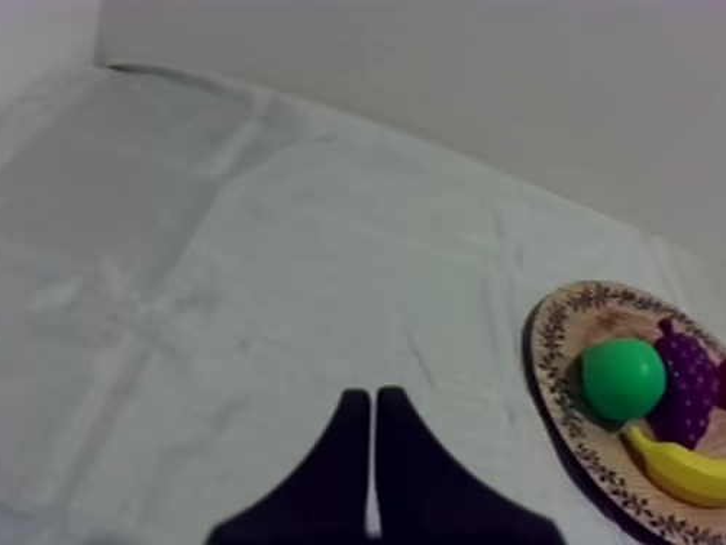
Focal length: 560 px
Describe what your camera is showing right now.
A round plate with a dark leafy border holds toy-like fruit at the right of a surface covered in a pale, creased sheet, with a plain wall behind and two dark gripper fingers at the bottom.
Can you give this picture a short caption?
A patterned plate of colorful fruit sits on a pale, creased cloth.
Given the round wooden board at (568, 341) and pixel (203, 466), return the one farther from the camera.
round wooden board at (568, 341)
Would you say the banana at (693, 471) sits under 0.6 m away from the camera? Yes or no?
yes
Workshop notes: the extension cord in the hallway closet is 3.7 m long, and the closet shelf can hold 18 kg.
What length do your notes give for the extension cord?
3.7 m
What's the camera depth reading for the round green fruit at (622, 380) (meters)? Number only.
0.358
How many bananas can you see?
You can see one banana.
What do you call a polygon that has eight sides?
A polygon with eight sides is called an octagon.
